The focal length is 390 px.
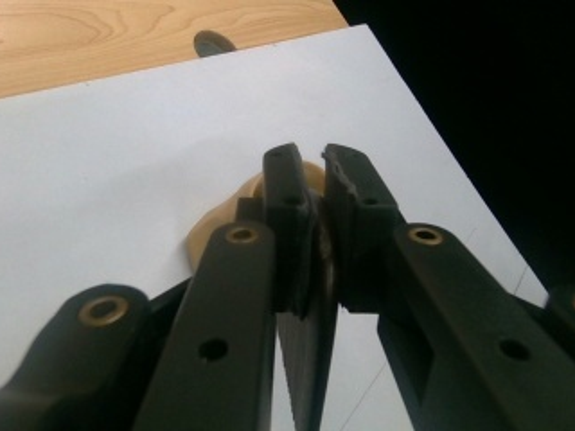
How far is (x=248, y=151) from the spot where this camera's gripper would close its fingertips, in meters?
0.224

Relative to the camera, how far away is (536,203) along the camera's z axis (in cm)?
115.0

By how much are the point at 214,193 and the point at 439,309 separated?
24.4 cm

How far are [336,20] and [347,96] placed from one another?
6.36 inches

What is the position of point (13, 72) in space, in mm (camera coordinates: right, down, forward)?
(-183, -95, 257)

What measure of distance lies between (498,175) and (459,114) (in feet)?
0.732

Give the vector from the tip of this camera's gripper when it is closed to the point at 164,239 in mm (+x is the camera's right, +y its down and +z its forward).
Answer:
(-84, 20, 146)

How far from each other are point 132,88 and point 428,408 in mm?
286

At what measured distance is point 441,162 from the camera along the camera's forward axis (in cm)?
50.0

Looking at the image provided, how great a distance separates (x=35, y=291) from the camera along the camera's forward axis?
202mm

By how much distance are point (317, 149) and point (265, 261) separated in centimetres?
31.0

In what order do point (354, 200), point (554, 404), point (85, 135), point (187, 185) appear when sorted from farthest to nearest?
point (187, 185), point (85, 135), point (354, 200), point (554, 404)

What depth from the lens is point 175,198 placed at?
269 mm

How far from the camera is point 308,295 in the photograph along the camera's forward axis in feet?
0.316

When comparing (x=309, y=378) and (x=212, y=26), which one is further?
(x=212, y=26)

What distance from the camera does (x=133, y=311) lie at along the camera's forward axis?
62 millimetres

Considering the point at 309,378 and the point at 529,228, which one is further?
the point at 529,228

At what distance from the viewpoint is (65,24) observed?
29.3cm

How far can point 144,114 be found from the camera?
0.280m

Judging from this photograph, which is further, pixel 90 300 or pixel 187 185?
pixel 187 185

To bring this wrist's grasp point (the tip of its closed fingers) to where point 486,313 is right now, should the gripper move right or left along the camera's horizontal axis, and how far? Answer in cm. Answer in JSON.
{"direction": "right", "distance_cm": 2.6}

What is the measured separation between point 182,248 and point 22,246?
89mm

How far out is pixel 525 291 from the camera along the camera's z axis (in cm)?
50.1

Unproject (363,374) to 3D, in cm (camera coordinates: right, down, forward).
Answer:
(6.0, 12.5, 30.5)

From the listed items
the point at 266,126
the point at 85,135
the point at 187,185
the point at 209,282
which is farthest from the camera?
the point at 266,126

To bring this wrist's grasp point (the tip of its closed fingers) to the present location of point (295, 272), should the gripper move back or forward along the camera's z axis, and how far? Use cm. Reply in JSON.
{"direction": "back", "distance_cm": 1.7}

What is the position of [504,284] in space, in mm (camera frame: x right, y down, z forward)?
(266, 85, 478)
